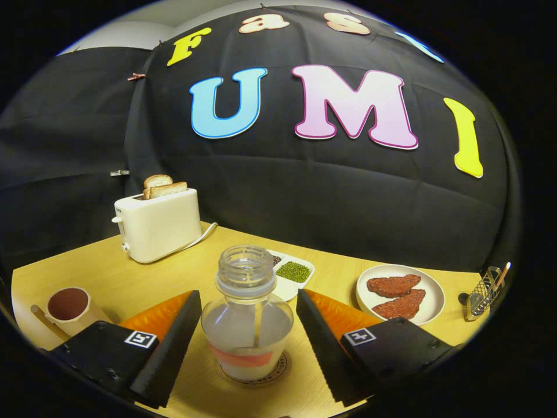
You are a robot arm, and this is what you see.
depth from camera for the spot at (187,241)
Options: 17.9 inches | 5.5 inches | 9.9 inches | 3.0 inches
17.9 inches
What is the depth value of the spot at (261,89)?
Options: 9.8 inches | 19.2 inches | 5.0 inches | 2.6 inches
19.2 inches
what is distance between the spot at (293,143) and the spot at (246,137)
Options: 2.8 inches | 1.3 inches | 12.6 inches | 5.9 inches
5.9 inches
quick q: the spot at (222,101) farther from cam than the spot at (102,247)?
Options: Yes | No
Yes
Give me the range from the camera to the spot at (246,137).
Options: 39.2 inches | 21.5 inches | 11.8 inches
21.5 inches
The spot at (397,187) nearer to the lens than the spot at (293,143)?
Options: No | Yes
Yes
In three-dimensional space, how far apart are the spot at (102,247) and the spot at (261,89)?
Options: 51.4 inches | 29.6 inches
29.6 inches
